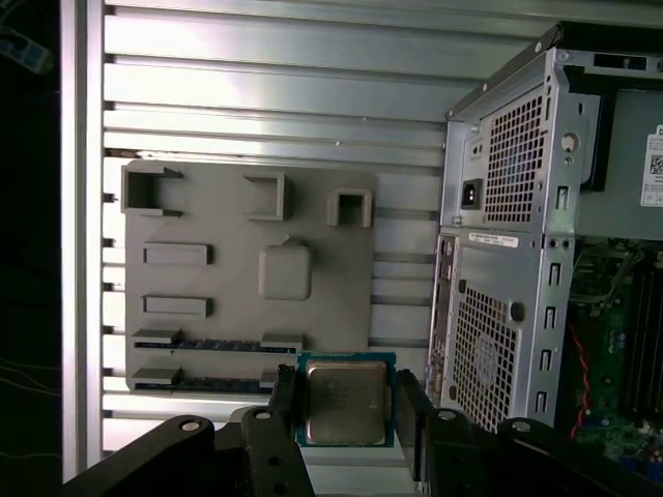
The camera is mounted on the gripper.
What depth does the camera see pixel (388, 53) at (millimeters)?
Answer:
357
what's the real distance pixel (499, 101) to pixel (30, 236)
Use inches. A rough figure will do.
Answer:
52
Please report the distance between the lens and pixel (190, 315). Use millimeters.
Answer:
357
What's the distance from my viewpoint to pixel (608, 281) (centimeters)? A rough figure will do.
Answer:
36
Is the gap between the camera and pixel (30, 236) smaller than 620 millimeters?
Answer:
No.
